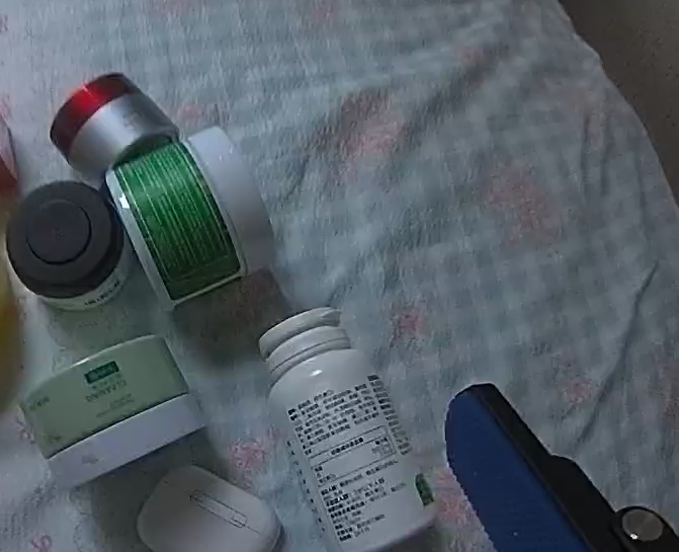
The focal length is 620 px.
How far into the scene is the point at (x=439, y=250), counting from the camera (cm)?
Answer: about 32.3 cm
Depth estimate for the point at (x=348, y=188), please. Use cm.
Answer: about 32.3 cm
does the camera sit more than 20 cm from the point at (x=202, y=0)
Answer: yes
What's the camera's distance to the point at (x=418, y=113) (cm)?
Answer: about 34.2 cm
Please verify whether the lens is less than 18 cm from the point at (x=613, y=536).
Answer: yes
